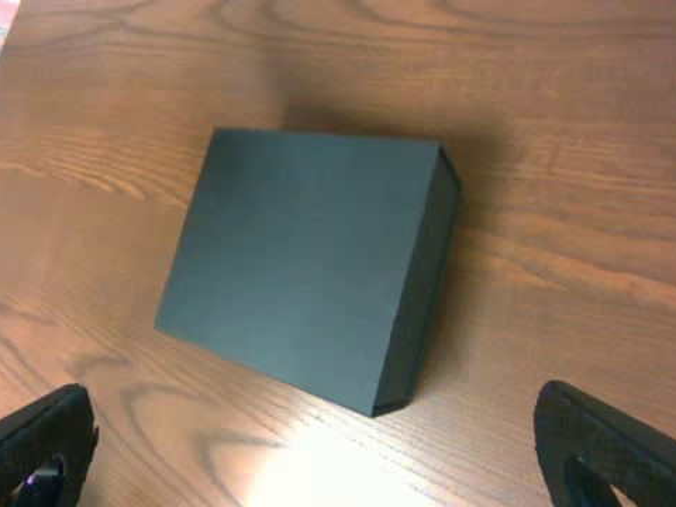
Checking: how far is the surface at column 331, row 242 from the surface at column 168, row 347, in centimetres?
25.1
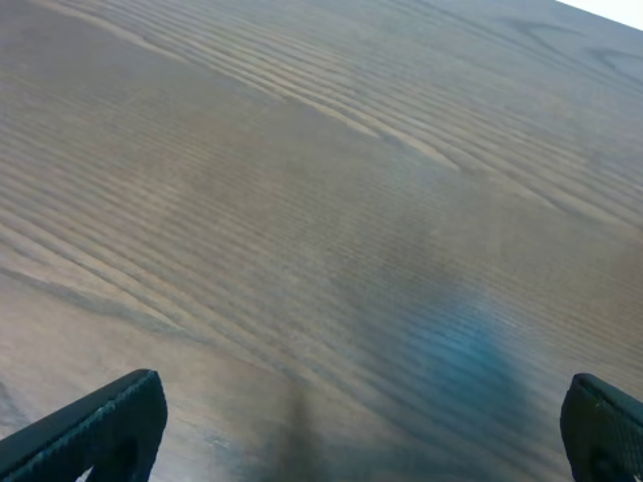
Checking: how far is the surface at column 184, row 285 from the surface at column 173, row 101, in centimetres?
14.9
